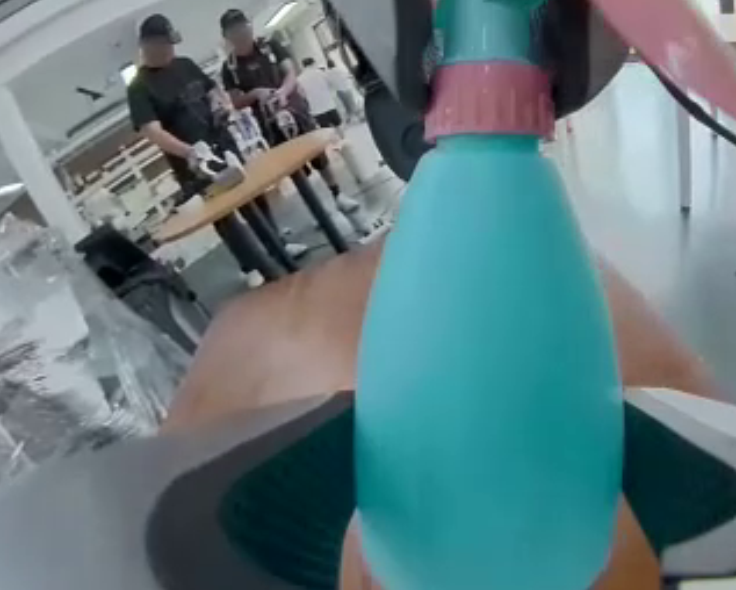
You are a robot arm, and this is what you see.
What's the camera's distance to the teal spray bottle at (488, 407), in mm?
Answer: 77 mm or so.
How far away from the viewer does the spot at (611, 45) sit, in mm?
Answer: 52 mm from the camera.
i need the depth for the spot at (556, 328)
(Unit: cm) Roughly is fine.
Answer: Around 7 cm.
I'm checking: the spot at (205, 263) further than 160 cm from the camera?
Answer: yes
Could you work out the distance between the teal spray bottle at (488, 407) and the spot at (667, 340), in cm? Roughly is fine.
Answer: It's about 25 cm.
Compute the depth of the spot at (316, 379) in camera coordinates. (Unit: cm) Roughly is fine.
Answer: The spot at (316, 379) sits about 40 cm away.
